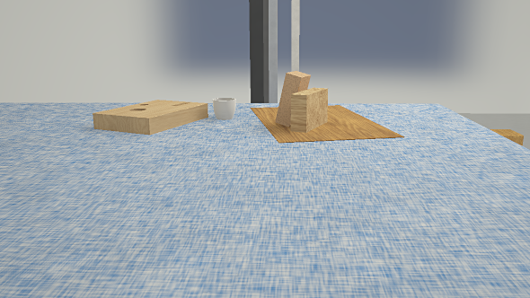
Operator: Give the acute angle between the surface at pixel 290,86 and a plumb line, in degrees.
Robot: 0 deg.
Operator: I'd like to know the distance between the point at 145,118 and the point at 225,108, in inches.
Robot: 7.5 inches.
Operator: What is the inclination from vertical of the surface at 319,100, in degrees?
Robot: 0 deg.
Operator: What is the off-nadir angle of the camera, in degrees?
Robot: 76 deg.
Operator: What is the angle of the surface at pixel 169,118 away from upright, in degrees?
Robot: 1 deg.
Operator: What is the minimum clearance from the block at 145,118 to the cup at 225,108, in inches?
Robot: 0.7 inches.
